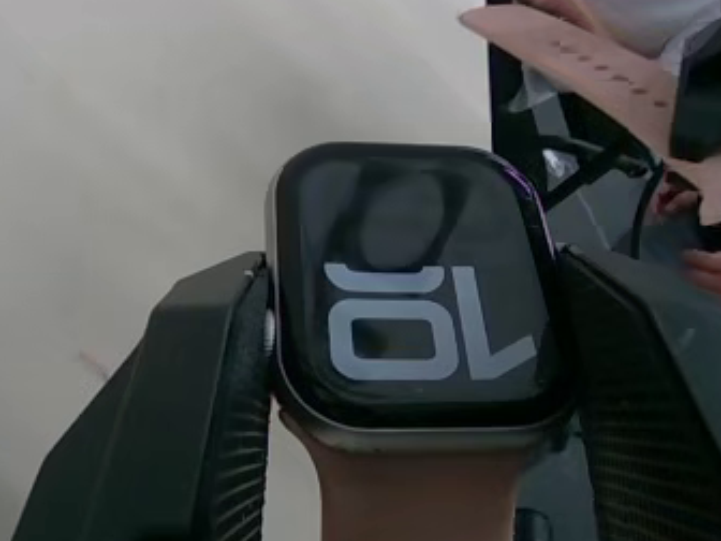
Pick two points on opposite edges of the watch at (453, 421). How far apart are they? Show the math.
True size ≈ 2.8 cm
Opposite edges: (295, 430), (563, 416)
Apparent size = sqrt((563 - 295)^2 + (430 - 416)^2) = 268 px
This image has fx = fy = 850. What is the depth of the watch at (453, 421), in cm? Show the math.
Distance = focal length * true size / apparent size = 850 * 2.8 / 268 = 8.9 cm
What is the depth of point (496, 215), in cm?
10.6
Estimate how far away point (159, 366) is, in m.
0.07
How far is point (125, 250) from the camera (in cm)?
18.0
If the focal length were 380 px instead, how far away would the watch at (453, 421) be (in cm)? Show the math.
Distance = focal length * true size / apparent size = 380 * 2.8 / 268 = 4.0 cm
